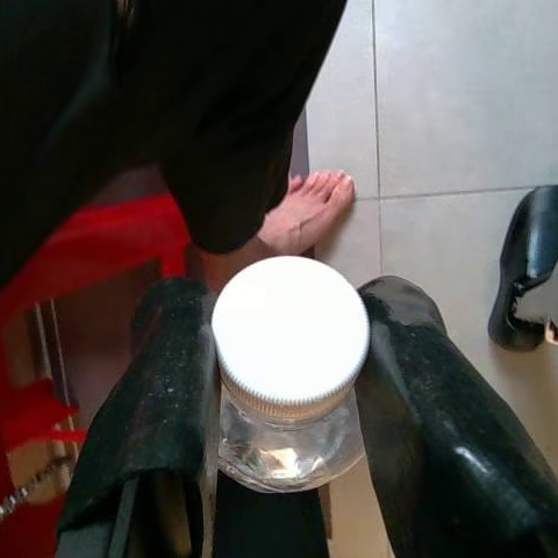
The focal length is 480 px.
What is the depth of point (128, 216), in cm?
48.0
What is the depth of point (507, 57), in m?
0.56
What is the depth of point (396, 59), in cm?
58.9
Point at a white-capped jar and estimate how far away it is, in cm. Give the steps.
Position in the image: (291, 330)
Edges: (221, 374), (356, 374)
Span in the image = 356 − 221 = 135 px
True span ≈ 2.2 cm
Distance = focal length × true span / span in the image = 480 × 2.2 / 135 = 7.8 cm
